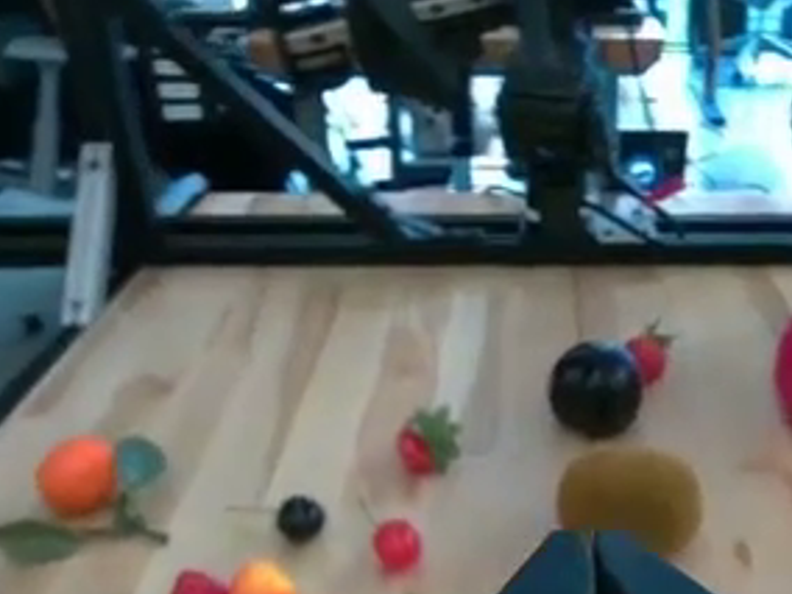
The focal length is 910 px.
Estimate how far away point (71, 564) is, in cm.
46.1
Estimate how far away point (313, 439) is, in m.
0.56
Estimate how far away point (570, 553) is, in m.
0.10
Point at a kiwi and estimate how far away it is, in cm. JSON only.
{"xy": [626, 489], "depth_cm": 44.3}
